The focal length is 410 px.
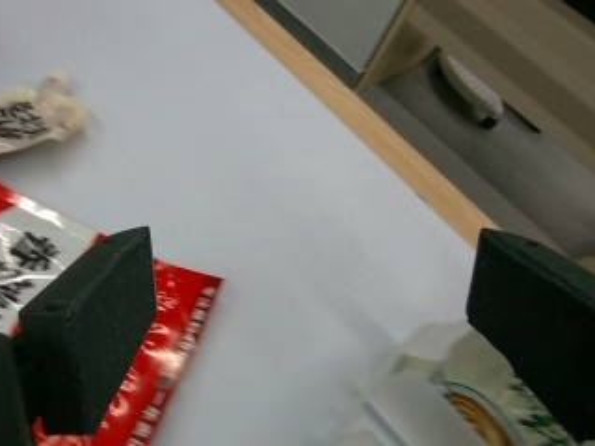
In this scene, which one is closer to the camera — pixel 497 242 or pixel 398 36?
pixel 497 242

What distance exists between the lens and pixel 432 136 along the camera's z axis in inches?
63.76

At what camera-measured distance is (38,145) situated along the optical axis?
12.20 inches

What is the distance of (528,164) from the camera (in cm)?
175.8

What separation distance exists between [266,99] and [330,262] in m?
0.20

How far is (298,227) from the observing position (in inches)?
14.22

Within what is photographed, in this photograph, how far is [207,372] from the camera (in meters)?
0.27

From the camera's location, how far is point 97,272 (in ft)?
0.23

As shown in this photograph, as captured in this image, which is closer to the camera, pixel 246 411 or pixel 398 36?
pixel 246 411

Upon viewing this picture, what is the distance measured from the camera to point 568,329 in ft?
0.23

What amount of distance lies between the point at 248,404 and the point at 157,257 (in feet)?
0.40

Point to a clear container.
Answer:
(402, 400)

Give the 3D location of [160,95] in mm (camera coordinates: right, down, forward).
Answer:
(-134, -125, 387)

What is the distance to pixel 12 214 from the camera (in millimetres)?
264

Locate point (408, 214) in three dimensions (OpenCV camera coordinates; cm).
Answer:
(11.3, -0.9, 42.2)

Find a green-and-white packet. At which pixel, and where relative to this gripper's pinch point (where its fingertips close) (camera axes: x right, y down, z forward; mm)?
(478, 409), offset (113, 113, 150)

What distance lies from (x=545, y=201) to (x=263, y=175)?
1.63 metres

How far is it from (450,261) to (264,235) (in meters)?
0.19

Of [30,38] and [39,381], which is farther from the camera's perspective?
[30,38]
